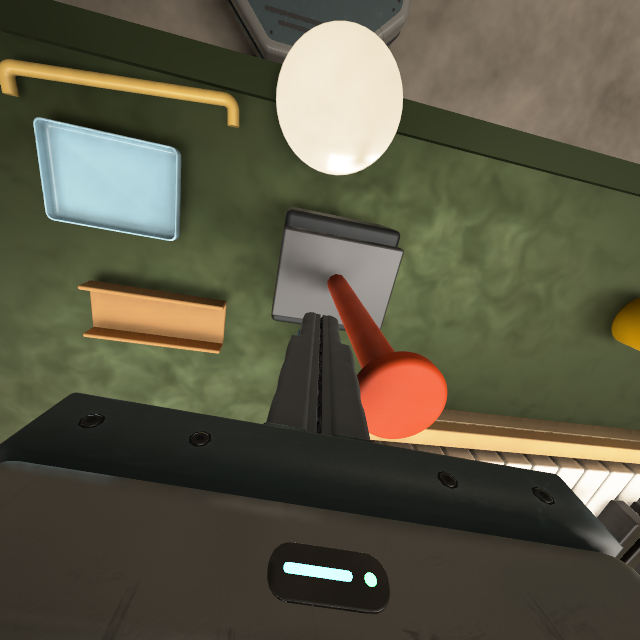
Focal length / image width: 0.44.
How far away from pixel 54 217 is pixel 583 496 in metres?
1.157

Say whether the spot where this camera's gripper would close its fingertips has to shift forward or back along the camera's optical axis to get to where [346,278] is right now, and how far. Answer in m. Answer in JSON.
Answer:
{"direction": "forward", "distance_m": 0.189}

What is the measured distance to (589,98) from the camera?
1.194m

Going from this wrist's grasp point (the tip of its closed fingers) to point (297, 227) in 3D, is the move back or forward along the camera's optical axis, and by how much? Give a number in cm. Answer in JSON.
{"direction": "forward", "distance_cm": 18.2}

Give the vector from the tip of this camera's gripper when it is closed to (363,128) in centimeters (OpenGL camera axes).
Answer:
(6.1, 27.1, -20.2)

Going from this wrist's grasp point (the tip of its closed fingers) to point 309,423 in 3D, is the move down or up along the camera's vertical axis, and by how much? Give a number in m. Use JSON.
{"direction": "down", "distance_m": 0.027}

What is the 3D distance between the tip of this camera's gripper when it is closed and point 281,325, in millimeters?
350

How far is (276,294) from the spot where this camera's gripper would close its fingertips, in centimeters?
20.2

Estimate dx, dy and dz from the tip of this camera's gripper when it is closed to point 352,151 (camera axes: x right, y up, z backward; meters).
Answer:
(0.047, 0.245, -0.212)

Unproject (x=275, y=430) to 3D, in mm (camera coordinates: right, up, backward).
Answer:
(-11, -28, -75)

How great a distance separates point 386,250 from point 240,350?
1.086 feet

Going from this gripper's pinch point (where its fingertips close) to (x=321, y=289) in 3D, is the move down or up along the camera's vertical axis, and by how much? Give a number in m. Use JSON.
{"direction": "up", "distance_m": 0.048}

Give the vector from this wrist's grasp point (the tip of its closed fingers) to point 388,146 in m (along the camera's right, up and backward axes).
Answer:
(0.099, 0.254, -0.216)

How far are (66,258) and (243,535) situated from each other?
1.946 feet

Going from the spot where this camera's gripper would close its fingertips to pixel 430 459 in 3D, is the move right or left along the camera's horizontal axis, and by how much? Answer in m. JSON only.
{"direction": "right", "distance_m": 0.029}

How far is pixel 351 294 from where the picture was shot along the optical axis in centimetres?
31.1

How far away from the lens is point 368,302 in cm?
41.3

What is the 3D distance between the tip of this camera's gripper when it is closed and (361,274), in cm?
20.8

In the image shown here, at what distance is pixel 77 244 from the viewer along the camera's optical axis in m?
0.468

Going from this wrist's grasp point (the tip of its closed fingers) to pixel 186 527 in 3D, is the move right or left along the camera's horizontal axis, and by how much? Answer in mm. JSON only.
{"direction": "left", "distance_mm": 21}
